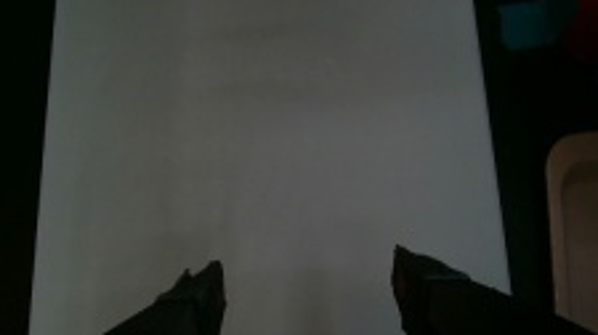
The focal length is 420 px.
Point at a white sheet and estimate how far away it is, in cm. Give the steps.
Pixel: (267, 102)
Endpoints: (46, 151), (490, 151)
Size in the image = 490 - 46 = 444 px
Actual size ≈ 26.2 cm
Depth = focal length * actual size / size in the image = 420 * 26.2 / 444 = 24.8 cm
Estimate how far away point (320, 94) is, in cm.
24.4
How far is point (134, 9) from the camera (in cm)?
26.9
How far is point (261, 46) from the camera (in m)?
0.25
